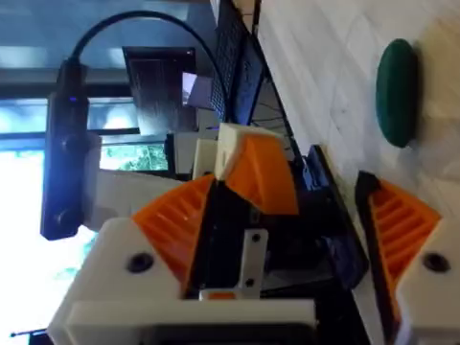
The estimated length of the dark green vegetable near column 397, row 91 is 9 cm.
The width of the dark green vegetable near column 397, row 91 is 4 cm.
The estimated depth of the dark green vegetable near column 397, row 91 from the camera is 29 cm.
